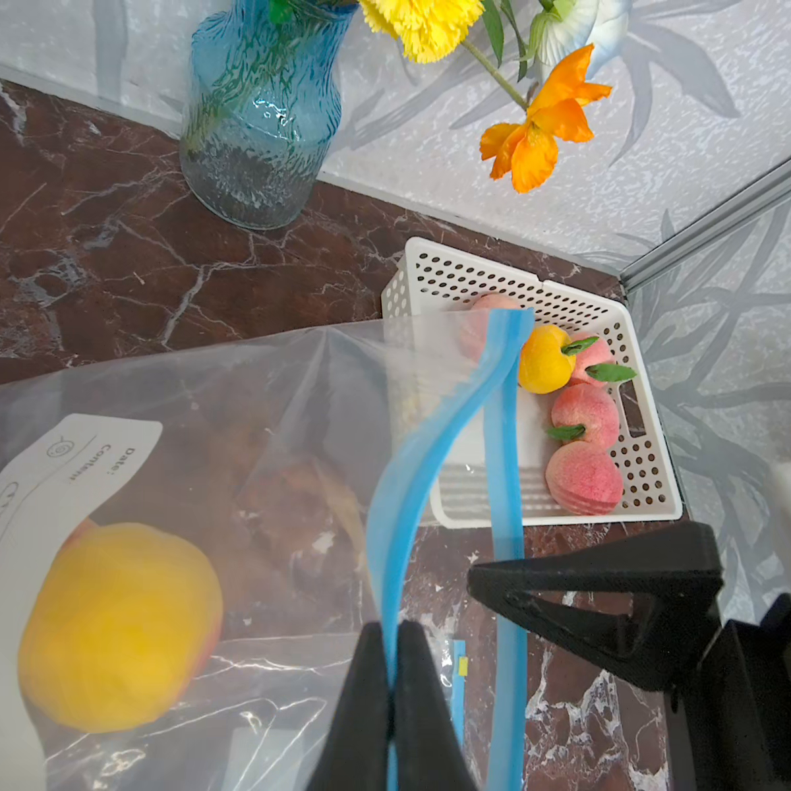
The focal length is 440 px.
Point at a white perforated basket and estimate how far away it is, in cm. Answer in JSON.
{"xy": [442, 278], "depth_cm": 48.3}
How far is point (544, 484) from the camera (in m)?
0.519
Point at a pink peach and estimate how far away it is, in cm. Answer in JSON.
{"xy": [596, 355], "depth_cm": 54.9}
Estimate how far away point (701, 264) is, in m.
0.734
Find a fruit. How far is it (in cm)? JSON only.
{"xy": [583, 476], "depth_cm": 46.5}
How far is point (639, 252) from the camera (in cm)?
78.5
